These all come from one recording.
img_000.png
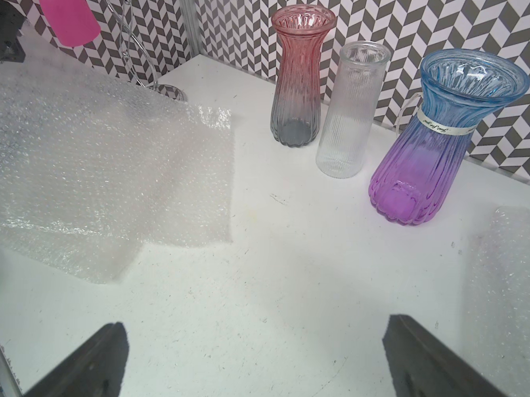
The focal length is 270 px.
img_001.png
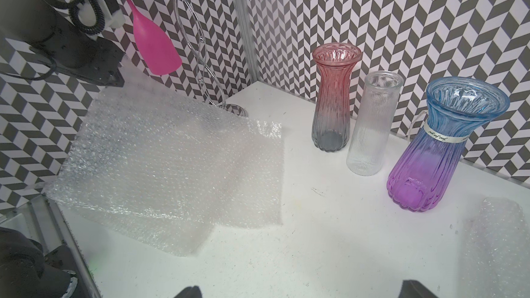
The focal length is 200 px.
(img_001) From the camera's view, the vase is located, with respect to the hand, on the right.
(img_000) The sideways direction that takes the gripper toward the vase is right.
